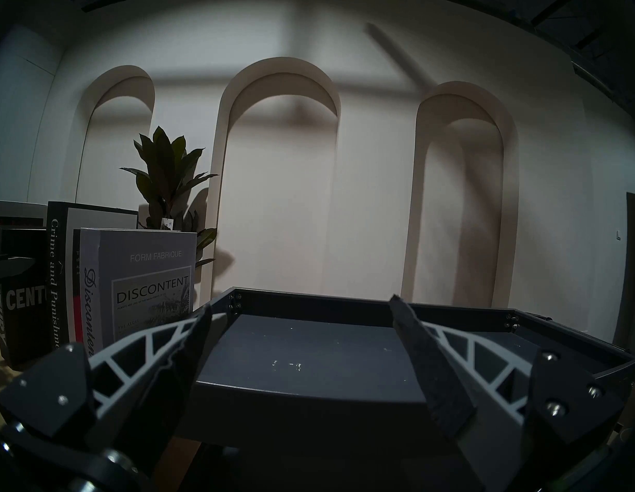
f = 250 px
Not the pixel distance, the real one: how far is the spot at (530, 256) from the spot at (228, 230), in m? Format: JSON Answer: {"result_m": 2.13}
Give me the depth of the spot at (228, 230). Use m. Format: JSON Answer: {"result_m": 1.77}
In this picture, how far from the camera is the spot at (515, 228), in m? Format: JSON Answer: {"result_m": 1.60}
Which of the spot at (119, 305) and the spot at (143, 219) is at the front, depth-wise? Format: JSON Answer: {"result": "spot at (119, 305)"}
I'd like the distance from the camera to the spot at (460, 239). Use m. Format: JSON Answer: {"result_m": 1.78}
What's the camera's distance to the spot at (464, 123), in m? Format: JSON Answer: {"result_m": 1.77}
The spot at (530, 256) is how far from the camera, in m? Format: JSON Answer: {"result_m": 1.59}
